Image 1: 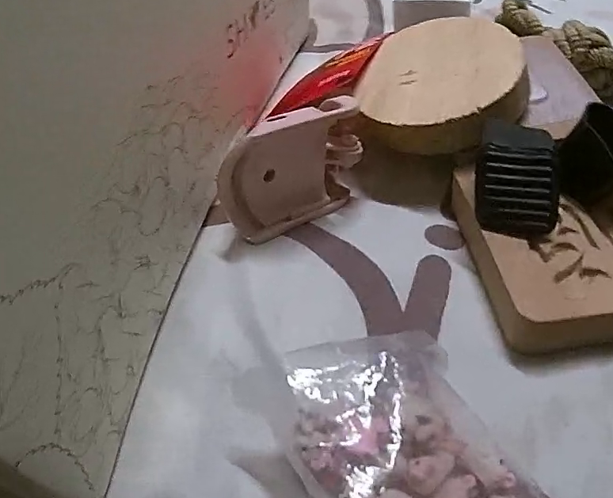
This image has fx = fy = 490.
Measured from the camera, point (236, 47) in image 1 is 0.179 metres away.
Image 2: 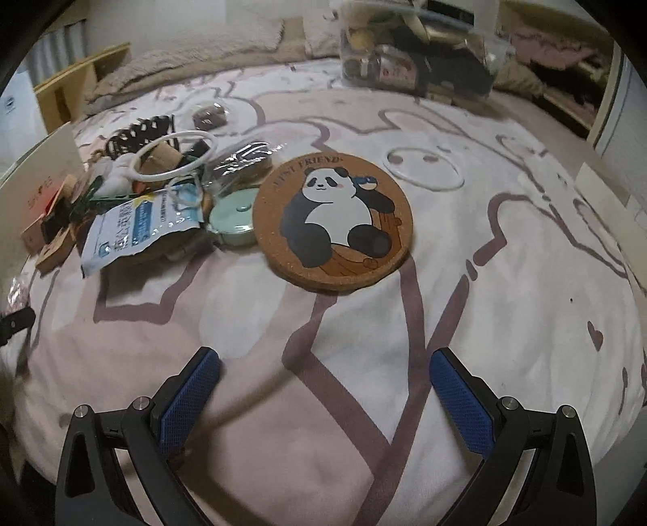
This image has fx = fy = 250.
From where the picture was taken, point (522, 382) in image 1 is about 0.114 metres away.
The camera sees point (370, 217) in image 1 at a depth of 0.172 metres.
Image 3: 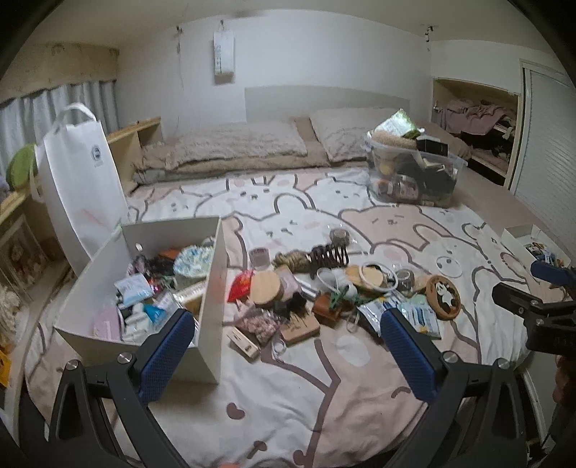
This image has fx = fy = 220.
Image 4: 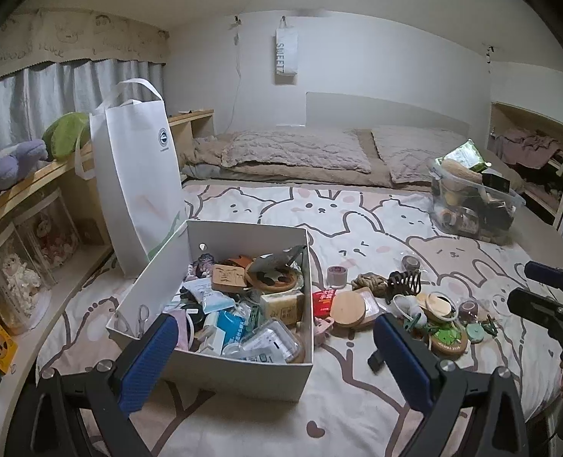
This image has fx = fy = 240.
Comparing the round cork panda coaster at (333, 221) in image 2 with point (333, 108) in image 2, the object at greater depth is point (333, 108) in image 2.
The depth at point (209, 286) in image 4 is 0.393 metres.
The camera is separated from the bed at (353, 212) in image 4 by 0.765 metres.
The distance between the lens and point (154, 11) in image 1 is 0.116 metres.
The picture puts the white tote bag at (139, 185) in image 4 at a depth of 0.411 metres.
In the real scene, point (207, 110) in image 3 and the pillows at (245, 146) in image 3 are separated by 0.510 metres, point to point.
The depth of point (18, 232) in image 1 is 0.081 metres.
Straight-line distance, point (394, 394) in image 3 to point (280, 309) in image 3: 0.224 metres.
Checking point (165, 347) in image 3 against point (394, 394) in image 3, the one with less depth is point (165, 347) in image 3.
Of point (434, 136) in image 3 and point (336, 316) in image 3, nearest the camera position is point (336, 316) in image 3.
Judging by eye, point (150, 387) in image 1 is 0.131 metres from the camera.
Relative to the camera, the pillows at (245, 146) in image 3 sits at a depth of 0.938 metres.
